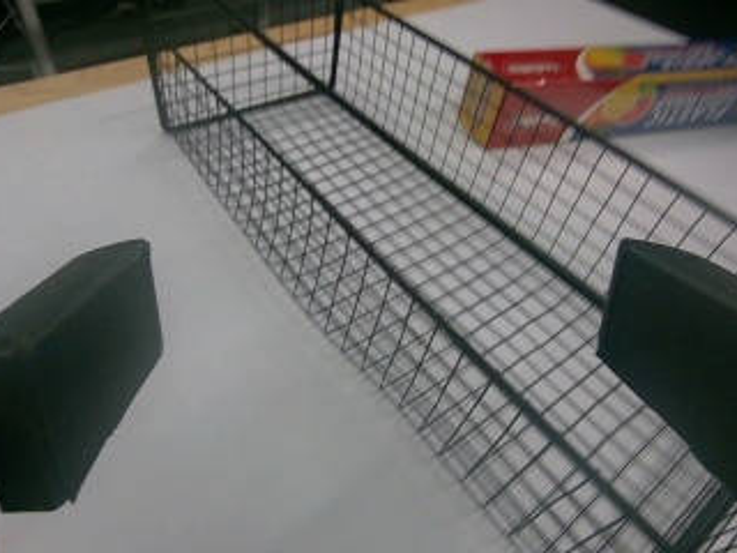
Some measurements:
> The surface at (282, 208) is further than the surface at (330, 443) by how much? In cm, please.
8.3
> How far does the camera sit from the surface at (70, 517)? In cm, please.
17.5
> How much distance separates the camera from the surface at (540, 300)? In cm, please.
26.6
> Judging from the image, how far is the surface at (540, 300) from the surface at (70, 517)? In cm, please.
23.0
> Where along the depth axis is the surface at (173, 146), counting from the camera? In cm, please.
30.9
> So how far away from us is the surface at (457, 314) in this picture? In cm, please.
25.0
